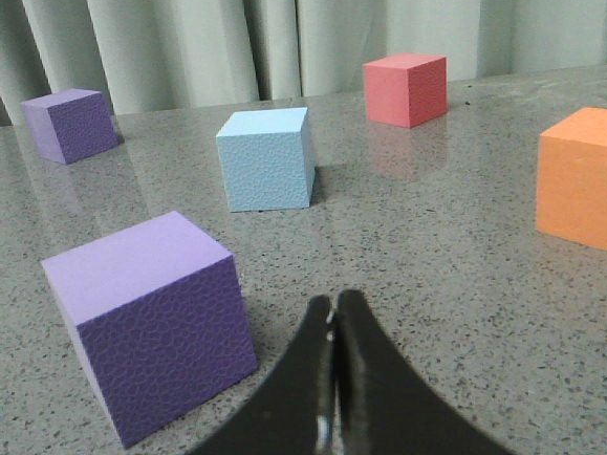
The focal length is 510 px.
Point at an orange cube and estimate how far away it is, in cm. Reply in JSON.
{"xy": [602, 179], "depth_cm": 27.3}
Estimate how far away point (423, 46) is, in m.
0.689
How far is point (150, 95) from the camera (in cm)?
70.3
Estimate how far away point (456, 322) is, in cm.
24.8
